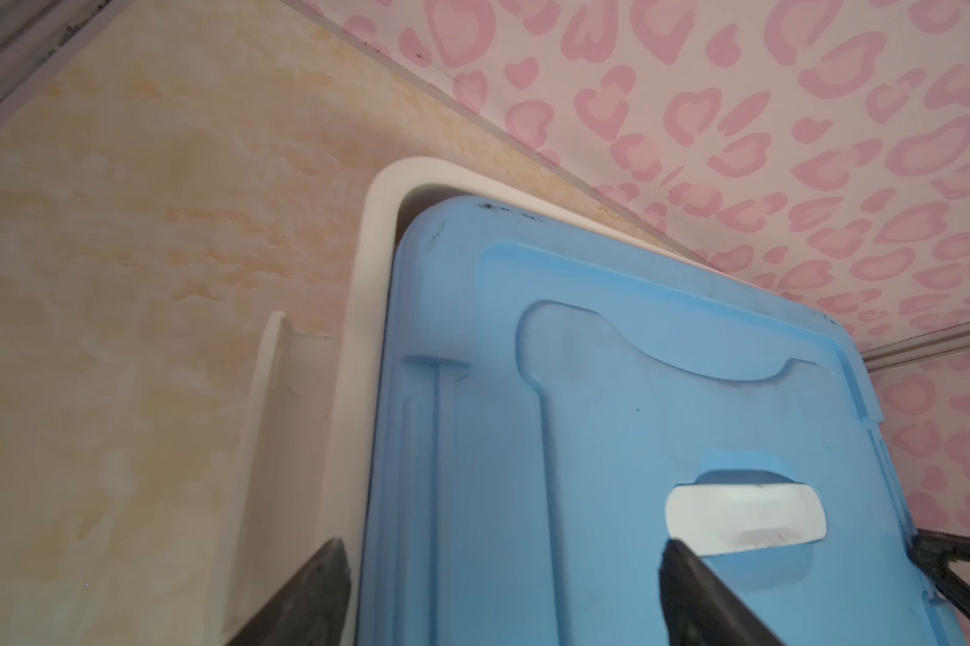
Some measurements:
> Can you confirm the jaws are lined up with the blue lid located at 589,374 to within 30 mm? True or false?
false
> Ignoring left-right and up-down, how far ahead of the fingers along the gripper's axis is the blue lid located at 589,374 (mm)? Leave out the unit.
86
